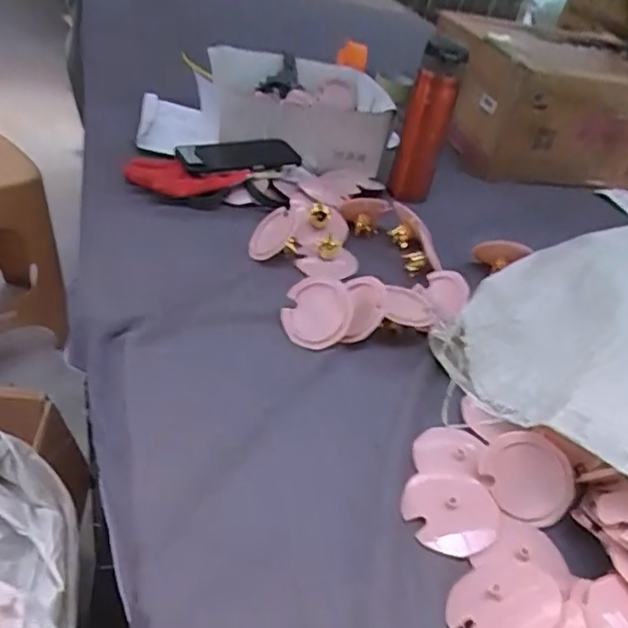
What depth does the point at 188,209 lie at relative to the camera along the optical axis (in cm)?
85.6

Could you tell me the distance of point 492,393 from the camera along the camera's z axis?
58.6 cm

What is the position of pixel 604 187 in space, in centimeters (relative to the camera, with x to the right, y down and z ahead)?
(54.7, -23.8, 112.3)

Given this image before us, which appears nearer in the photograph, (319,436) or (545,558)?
(545,558)

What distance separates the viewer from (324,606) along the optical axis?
0.402m

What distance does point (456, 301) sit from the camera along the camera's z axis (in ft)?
2.131

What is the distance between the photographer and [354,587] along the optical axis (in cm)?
41.3

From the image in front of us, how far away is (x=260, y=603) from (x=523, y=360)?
342 millimetres

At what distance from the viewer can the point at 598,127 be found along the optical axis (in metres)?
1.027

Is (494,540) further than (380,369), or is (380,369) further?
(380,369)

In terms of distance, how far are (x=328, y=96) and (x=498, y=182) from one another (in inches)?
13.36

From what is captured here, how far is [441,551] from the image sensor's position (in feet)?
1.489

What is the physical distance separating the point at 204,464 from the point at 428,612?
0.217 metres

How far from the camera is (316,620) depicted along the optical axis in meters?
0.397

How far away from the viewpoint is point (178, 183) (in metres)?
0.827

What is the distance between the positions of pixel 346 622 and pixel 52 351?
140.0cm

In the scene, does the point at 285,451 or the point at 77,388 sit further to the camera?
the point at 77,388

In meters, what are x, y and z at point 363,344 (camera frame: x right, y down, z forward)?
(0.052, 0.032, 0.632)

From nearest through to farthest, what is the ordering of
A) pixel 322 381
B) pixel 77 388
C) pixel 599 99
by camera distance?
pixel 322 381 < pixel 599 99 < pixel 77 388

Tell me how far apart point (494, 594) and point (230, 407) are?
0.910 feet

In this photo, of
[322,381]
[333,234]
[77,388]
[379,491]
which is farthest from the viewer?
[77,388]

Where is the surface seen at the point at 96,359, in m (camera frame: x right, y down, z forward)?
(-0.222, 0.046, 0.610)

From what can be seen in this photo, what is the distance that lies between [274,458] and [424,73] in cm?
56.2
